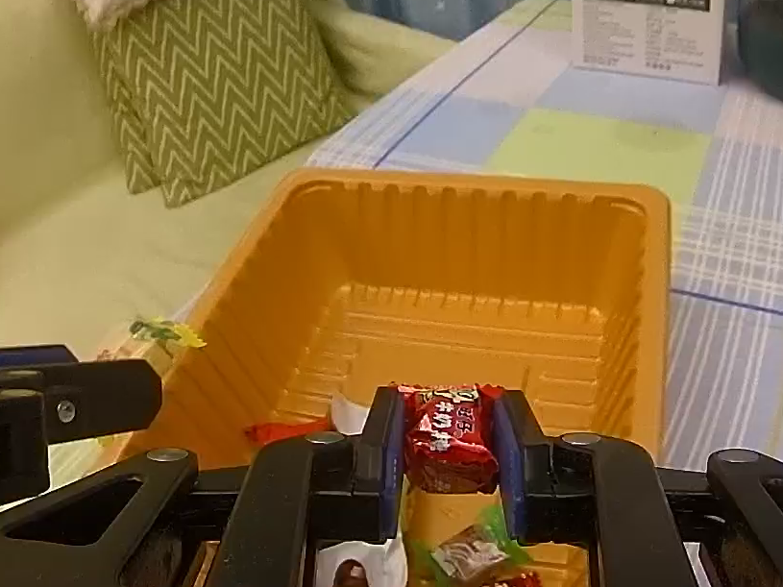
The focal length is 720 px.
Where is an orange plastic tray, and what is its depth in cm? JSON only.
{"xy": [356, 283], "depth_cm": 42.3}
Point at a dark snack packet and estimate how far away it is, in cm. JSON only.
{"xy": [448, 444], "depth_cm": 12.5}
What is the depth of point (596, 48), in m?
0.610
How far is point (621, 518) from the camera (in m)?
0.075
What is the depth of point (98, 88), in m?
1.163
